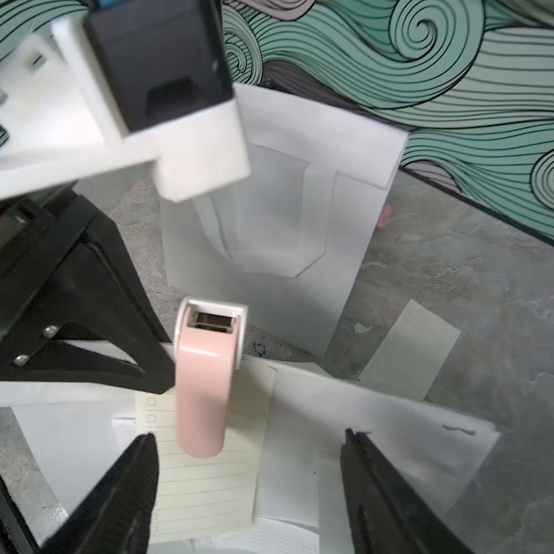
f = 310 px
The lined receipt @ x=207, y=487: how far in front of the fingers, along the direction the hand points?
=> Something like 0.052 metres.
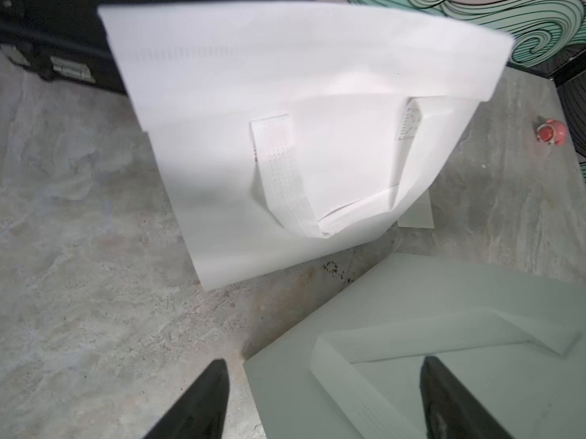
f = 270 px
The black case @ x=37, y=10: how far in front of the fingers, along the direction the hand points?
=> Something like 0.252 metres.
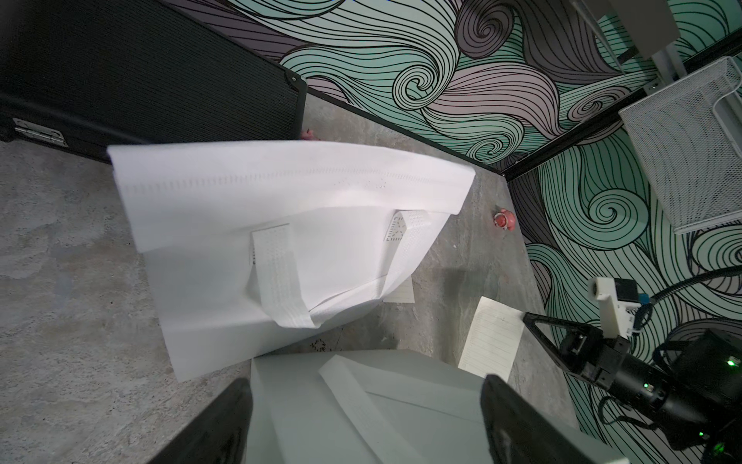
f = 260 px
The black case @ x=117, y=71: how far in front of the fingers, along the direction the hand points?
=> Something like 0.257 metres.
